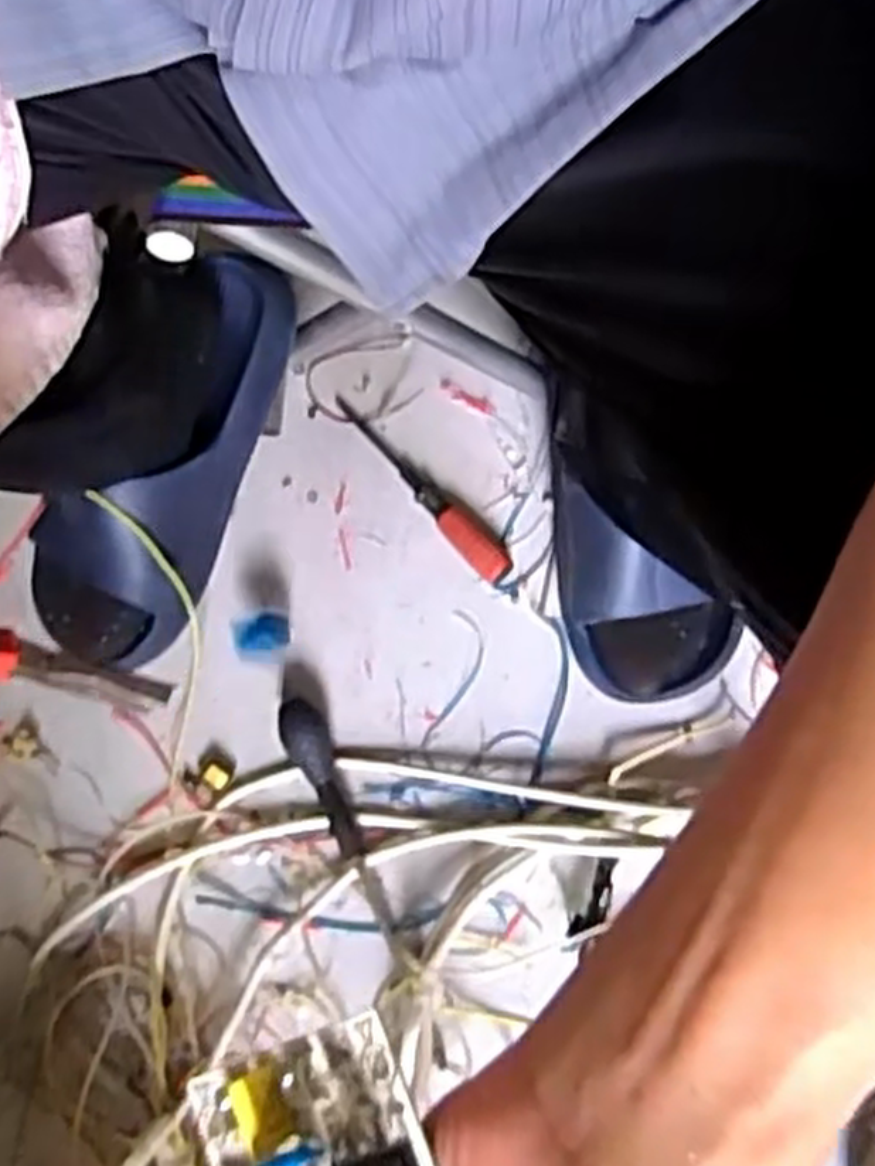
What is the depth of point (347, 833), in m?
0.652
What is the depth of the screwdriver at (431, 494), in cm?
73.8
